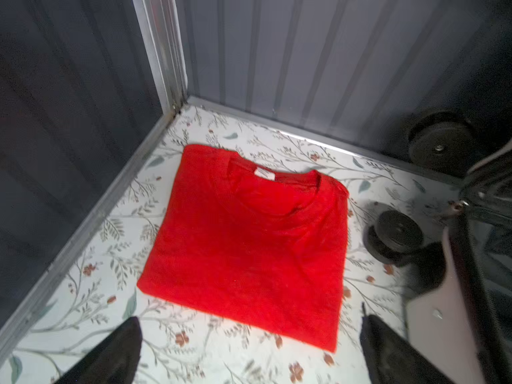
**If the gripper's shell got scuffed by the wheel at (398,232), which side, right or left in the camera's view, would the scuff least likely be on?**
Left.

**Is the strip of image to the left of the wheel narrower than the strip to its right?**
No.

